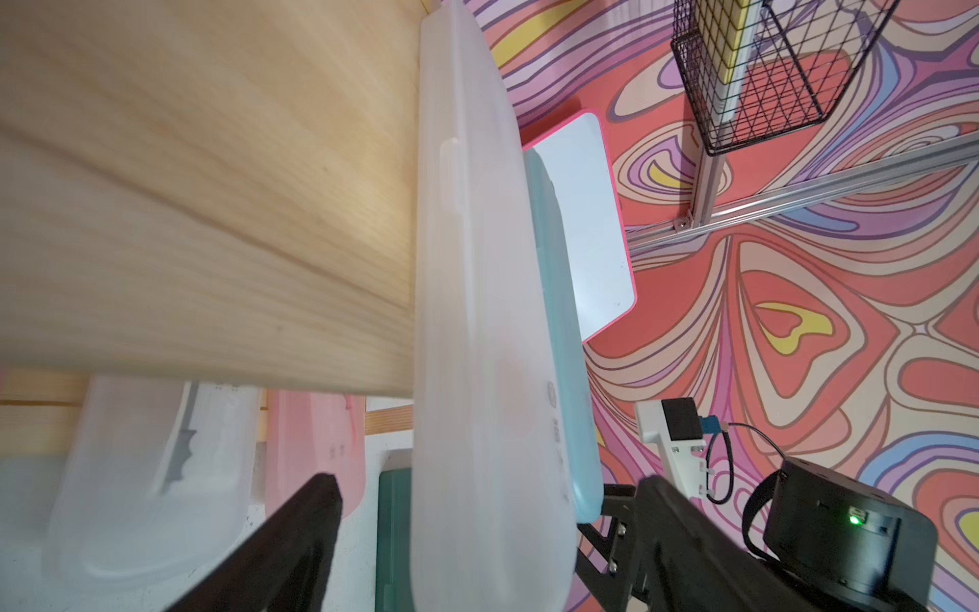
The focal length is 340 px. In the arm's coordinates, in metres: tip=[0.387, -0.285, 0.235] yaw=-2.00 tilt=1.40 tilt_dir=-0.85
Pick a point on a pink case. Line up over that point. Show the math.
Pink case: at (314, 440)
Where the gripper would land: (112, 527)
Error right in the picture ≈ 0.085 m
Error up in the picture ≈ 0.057 m
Picture right, in the arm's axes = (cos(yaw), sin(yaw)) = (cos(-2.00), sin(-2.00)) = (-0.416, -0.909)
Picture up, in the arm's axes = (-sin(yaw), cos(yaw)) = (0.909, -0.416)
Move = error right · picture right + error up · picture up = 0.085 · (-0.416, -0.909) + 0.057 · (0.909, -0.416) = (0.016, -0.101) m
New position = tip + move = (0.387, -0.285) + (0.016, -0.101) = (0.403, -0.386) m
Distance to move = √(0.016² + (-0.101)²) = 0.102 m
Already lined up (within 0.02 m)? 0.102 ≥ 0.02, so no
